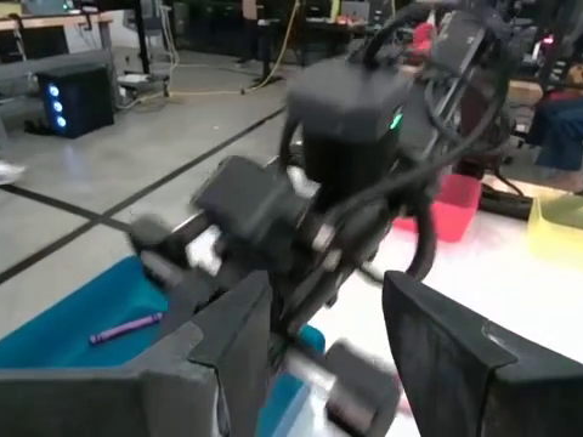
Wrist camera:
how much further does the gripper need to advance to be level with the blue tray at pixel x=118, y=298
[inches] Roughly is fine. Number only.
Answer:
12
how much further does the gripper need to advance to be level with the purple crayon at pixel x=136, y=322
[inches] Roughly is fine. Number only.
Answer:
11
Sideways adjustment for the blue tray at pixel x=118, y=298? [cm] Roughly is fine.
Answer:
left: 21
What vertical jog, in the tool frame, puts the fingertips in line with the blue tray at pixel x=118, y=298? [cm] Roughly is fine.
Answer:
down: 18
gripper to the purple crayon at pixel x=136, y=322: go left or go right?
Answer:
left
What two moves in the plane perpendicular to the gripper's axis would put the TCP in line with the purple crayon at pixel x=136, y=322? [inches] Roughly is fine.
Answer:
left: 7, down: 8
